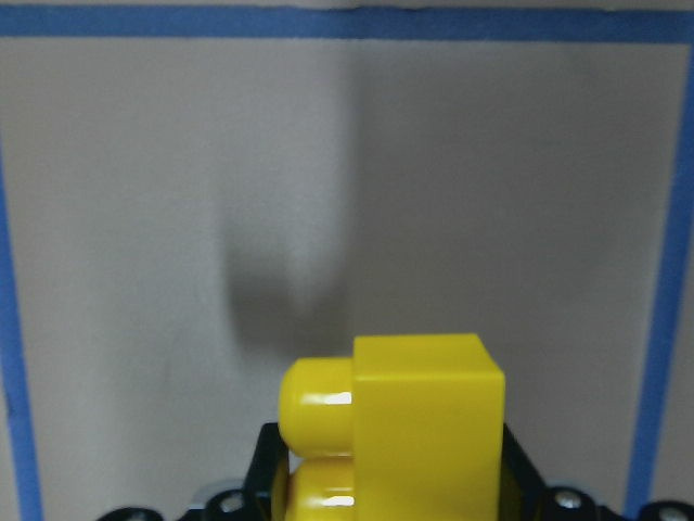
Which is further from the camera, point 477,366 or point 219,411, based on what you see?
point 219,411

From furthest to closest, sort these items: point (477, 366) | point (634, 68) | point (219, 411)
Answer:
point (219, 411) → point (634, 68) → point (477, 366)

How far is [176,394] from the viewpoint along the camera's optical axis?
0.687 feet

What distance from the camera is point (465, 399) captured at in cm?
12.7

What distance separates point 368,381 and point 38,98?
0.543 feet

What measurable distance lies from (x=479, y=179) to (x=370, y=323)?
0.070m

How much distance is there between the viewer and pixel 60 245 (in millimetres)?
200

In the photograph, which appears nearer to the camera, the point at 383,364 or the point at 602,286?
the point at 383,364

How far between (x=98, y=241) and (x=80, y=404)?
7.0cm

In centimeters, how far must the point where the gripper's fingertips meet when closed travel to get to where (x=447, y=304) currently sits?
6.3

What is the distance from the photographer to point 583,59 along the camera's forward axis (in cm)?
18.3

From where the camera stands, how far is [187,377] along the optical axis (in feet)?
0.682

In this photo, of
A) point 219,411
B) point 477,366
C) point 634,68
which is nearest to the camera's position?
point 477,366

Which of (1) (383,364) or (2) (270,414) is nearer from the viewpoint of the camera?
(1) (383,364)

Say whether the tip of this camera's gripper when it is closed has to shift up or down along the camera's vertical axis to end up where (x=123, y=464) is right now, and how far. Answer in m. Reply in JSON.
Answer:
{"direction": "down", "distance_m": 0.029}

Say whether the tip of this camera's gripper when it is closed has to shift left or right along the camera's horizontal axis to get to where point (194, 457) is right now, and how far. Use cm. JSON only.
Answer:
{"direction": "left", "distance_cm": 7.9}

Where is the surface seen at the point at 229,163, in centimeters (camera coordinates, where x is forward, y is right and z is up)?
(19.3, -4.6, 3.8)

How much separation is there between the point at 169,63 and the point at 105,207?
0.200 feet

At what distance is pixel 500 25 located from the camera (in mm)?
181

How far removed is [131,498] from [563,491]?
185mm

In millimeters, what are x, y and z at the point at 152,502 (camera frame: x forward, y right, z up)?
(218, -86, -104)

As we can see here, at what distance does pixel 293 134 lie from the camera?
19.0cm

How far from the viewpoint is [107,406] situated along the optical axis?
0.210 meters

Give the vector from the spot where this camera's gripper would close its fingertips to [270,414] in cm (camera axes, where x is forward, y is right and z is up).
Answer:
(5.0, -4.5, -0.6)

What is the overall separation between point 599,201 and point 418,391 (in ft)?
0.381

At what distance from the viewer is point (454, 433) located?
128mm

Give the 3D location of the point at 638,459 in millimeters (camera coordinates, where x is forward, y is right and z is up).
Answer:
(212, 122, -83)
